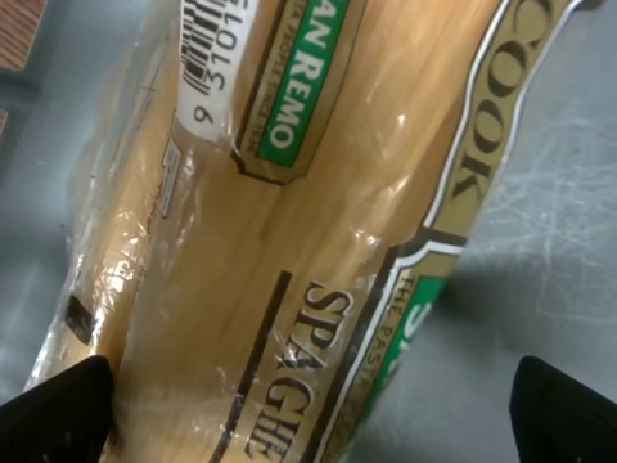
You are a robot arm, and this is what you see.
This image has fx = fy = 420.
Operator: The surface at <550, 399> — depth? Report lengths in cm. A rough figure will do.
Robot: About 8cm.
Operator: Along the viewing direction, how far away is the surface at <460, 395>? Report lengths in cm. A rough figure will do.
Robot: Approximately 12cm.
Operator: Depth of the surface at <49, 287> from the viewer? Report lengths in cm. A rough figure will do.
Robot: Roughly 13cm.
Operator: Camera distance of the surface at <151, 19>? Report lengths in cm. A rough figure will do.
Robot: The depth is 11cm.
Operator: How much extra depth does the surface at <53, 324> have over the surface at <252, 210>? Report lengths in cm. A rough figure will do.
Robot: It's 7cm farther away.
